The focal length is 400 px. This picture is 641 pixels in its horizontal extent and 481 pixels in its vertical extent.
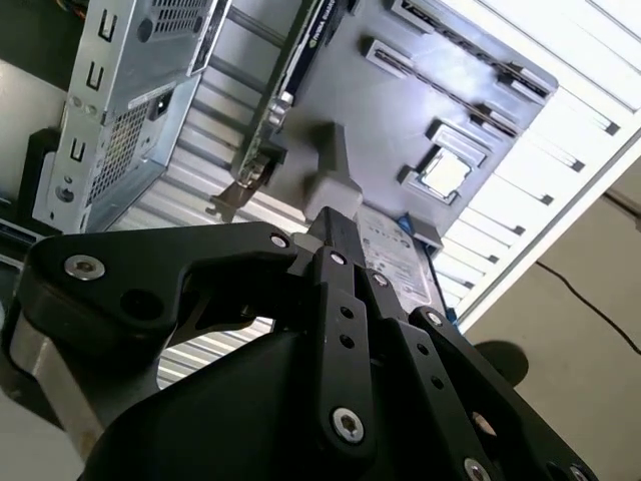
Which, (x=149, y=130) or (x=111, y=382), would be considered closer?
(x=111, y=382)

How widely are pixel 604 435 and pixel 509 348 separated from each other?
870 millimetres

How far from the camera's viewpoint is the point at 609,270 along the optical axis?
1.386 metres

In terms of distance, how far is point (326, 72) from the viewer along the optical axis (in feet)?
1.046

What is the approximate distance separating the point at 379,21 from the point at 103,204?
24.2 centimetres

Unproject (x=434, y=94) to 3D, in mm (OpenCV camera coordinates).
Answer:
(95, -121, 328)

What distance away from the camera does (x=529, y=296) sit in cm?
144.3

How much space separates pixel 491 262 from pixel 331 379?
15.75 inches

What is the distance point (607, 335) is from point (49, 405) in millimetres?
1935

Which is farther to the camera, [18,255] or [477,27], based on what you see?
[477,27]

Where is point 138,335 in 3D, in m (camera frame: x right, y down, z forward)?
(-0.029, 0.015, 0.063)

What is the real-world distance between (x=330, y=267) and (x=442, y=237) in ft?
1.045

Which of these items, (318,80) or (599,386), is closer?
(318,80)

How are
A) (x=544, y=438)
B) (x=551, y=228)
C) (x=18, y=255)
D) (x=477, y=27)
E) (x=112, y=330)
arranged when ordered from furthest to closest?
(x=551, y=228) > (x=477, y=27) > (x=18, y=255) > (x=544, y=438) > (x=112, y=330)

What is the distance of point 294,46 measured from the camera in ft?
0.808

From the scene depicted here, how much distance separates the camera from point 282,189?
37.3cm

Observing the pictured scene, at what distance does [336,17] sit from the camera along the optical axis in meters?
0.249

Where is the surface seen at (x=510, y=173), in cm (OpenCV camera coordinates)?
(17.9, -6.2, 37.1)

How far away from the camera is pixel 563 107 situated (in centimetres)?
33.9

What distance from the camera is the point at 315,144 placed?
0.350 meters

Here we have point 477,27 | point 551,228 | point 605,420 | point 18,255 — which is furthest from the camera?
point 605,420

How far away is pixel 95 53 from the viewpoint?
0.538ft
